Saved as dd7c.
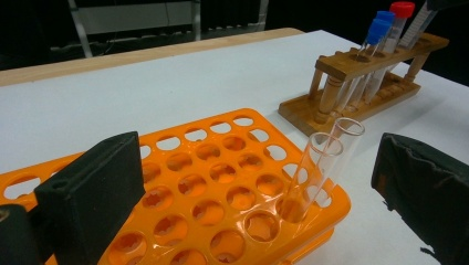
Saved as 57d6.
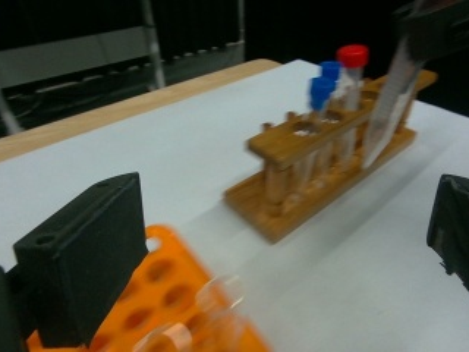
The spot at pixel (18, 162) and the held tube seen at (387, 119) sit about 37.5 cm from each other.
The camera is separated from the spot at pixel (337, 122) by 24.8 cm.
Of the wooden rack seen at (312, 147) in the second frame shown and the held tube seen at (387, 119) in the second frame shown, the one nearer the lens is the held tube.
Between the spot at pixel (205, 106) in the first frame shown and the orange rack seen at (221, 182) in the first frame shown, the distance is 16.7 cm.
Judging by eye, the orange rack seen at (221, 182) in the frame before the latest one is 15.6 cm from the camera.
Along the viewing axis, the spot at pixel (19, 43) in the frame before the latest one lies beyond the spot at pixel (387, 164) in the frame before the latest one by 127.7 cm.
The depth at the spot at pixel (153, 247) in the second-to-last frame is 12.1 cm.
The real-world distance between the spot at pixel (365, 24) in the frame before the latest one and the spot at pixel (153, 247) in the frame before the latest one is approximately 118.8 cm.
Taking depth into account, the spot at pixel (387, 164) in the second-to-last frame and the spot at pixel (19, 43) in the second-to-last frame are 187.5 cm apart.
